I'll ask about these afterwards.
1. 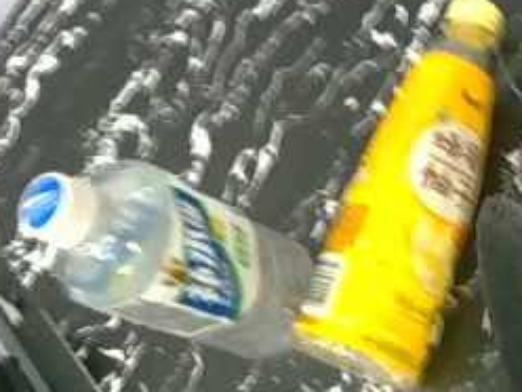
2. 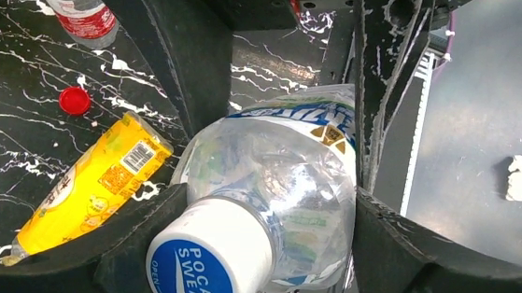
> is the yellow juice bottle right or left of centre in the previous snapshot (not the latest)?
right
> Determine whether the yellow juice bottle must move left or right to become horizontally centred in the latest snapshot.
right
